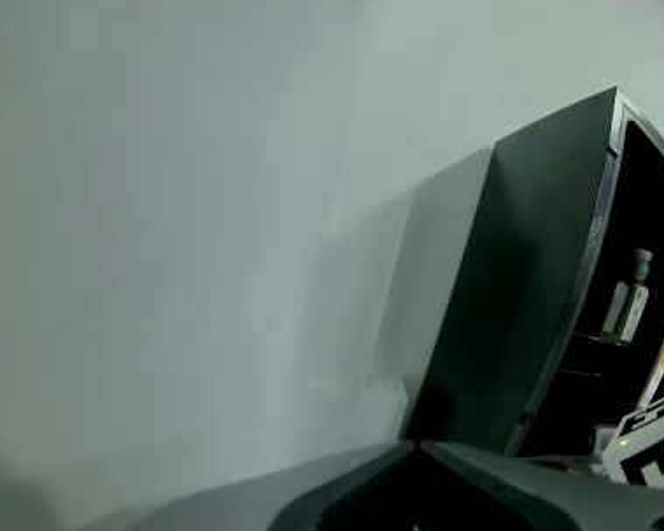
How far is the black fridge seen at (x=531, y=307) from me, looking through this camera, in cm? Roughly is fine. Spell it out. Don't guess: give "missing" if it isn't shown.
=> thirty-two centimetres
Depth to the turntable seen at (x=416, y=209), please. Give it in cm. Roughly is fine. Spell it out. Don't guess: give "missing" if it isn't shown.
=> missing
